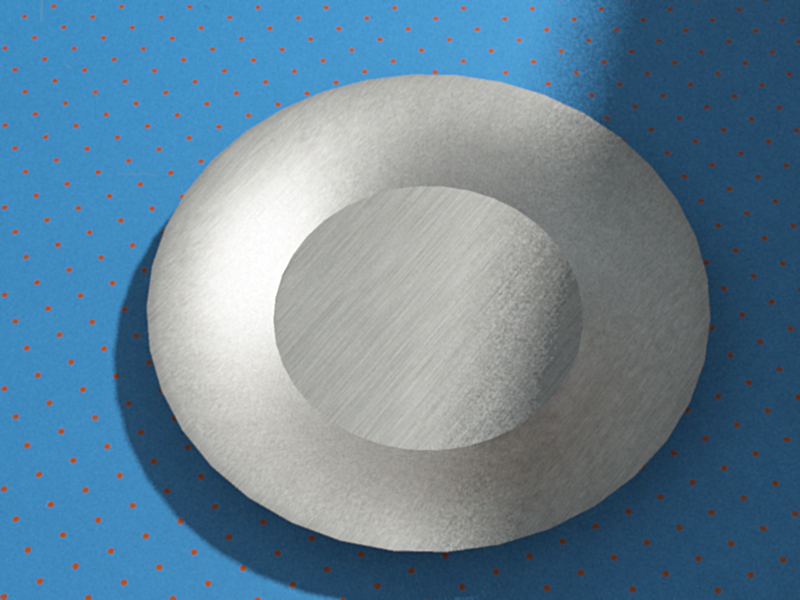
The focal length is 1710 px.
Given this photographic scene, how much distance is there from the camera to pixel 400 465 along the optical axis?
18.44 inches

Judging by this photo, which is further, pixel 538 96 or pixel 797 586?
pixel 538 96

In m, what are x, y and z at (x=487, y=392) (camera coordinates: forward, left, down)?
(0.484, -0.025, 0.026)

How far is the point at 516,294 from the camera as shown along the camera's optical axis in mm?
501

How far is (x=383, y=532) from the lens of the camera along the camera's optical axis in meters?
0.451

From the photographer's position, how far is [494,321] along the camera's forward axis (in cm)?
49.6

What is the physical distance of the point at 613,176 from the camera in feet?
1.680

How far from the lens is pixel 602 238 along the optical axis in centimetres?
50.5

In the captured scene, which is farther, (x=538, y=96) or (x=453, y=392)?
(x=538, y=96)

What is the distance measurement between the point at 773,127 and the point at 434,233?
11.5 cm

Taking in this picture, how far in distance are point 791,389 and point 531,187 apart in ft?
0.321

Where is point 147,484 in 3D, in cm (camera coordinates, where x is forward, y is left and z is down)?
(47.5, 7.0, 5.1)

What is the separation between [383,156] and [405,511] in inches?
4.75

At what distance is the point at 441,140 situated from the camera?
524mm

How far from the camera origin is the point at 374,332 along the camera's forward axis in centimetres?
49.5

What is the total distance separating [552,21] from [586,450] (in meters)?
0.164

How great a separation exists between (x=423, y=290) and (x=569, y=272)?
4.3 centimetres

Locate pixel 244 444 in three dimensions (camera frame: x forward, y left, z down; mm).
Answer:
(467, 42, 39)

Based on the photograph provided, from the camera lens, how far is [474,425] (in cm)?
47.9

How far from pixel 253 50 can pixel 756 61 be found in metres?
0.163
